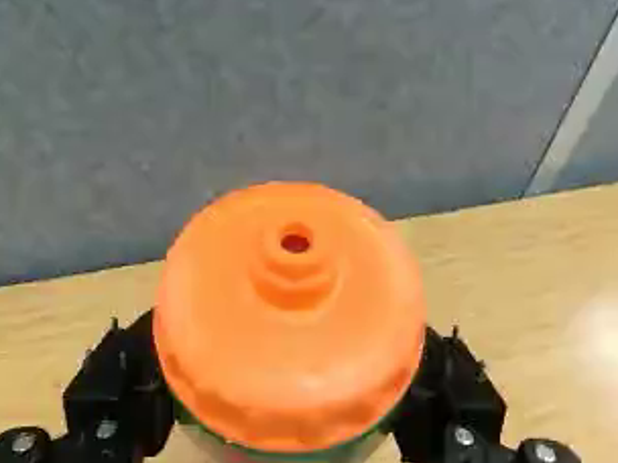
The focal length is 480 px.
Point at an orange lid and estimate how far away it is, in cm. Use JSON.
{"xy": [289, 295], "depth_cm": 10.2}
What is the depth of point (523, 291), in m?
0.532
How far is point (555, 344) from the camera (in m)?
0.488
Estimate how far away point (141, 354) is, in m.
0.148
